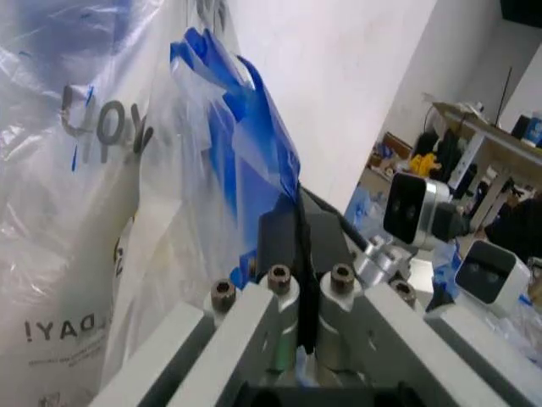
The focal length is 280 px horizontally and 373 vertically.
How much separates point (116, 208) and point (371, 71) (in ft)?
1.54

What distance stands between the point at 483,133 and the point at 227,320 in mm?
1803

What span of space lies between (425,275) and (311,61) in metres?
0.28

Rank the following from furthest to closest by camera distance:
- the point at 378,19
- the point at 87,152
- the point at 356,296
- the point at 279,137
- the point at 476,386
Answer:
the point at 378,19 → the point at 87,152 → the point at 279,137 → the point at 356,296 → the point at 476,386

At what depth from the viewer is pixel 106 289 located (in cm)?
23.9

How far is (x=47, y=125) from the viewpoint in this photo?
207 mm

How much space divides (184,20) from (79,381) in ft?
0.87

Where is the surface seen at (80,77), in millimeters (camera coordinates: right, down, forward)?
(-144, -73, 208)

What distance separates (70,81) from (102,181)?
60 millimetres

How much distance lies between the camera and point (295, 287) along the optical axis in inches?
3.59

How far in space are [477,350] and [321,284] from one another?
0.137 feet

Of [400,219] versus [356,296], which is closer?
[356,296]

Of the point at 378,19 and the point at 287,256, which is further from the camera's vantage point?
the point at 378,19

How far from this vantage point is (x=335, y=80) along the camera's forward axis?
0.46 meters

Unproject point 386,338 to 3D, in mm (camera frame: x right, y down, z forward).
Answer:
(30, 25, 70)

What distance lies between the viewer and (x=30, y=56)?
197 millimetres

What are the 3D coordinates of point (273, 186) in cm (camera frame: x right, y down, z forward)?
(0.2, -0.6, 13.2)

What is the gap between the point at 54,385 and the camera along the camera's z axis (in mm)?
241

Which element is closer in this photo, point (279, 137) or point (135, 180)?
point (279, 137)

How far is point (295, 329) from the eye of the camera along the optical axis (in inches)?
3.57

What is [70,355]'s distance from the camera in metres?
0.24

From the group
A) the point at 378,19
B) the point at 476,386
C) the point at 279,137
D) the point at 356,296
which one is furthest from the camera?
the point at 378,19

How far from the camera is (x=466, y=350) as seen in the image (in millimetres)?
66
